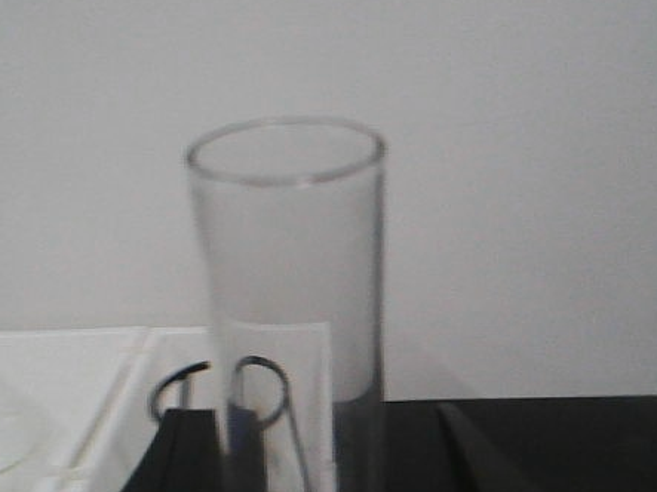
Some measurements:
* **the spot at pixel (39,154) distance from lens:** 22.7 in
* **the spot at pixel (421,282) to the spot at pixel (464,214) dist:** 2.7 in
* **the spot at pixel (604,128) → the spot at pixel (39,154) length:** 17.3 in
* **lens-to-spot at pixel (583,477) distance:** 21.7 in
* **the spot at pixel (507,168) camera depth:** 22.7 in
